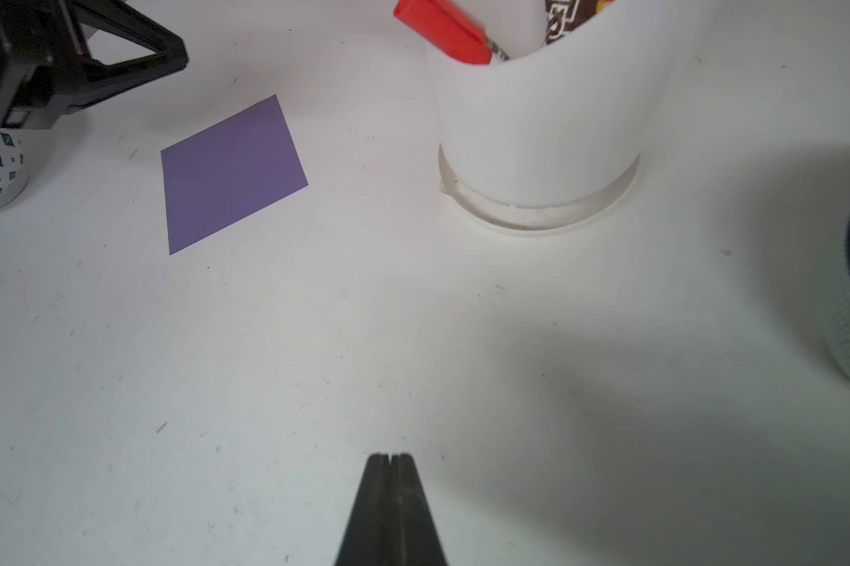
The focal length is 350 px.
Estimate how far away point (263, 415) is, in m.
0.200
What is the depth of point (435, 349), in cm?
19.6
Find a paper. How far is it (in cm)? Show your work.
Position in the image: (233, 168)
Opposite edges: (166, 203), (292, 140)
Size in the image = sqrt((292 - 166)^2 + (203 - 140)^2) = 141 px
Real size ≈ 11.8 cm
Distance from the camera = focal length * real size / size in the image = 350 * 11.8 / 141 = 29.3 cm
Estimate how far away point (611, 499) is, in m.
0.153
